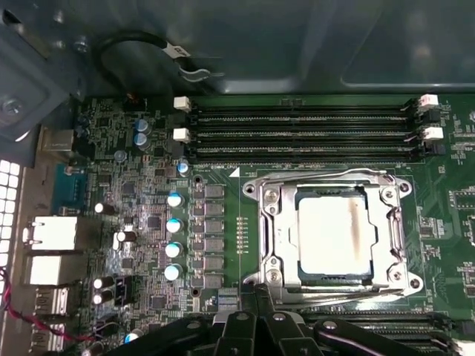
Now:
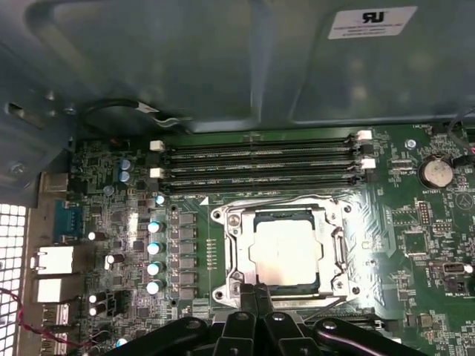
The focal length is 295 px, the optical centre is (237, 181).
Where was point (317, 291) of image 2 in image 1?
[370, 283]
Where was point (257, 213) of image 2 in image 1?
[298, 189]
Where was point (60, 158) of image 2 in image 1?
[64, 114]
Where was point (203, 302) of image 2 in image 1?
[231, 293]
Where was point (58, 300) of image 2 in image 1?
[55, 282]
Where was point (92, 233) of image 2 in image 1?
[99, 205]
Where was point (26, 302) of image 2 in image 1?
[15, 283]
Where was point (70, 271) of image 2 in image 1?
[71, 247]
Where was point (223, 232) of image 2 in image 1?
[257, 209]
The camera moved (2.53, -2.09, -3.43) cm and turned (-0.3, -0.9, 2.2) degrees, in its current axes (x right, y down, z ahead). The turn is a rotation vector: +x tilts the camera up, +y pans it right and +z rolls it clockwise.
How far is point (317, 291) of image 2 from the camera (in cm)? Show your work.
In image 1: (370, 283)
Lens distortion: small
Corrected for the turn = (370, 283) rotated by (0.3, 0.9, -2.2) degrees = (379, 277)
Disparity in x = 379 - 317 = 62 px
Pixels from centre = 379 - 237 = 142 px
Depth = (focal length · move right - pixels from centre · move ahead) / disparity = (295 · 2.53 - 142 · (-3.43)) / 62 = (746.35 - (-487.06)) / 62 = 1233.41 / 62 = 19.9 cm
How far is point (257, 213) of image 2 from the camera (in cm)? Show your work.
In image 1: (298, 189)
Lens distortion: small
Corrected for the turn = (298, 189) rotated by (0.3, 0.9, -2.2) degrees = (303, 185)
Disparity in x = 303 - 257 = 46 px
Pixels from centre = 303 - 237 = 66 px
Depth = (focal length · move right - pixels from centre · move ahead) / disparity = (295 · 2.53 - 66 · (-3.43)) / 46 = (746.35 - (-226.38)) / 46 = 972.73 / 46 = 21.1 cm
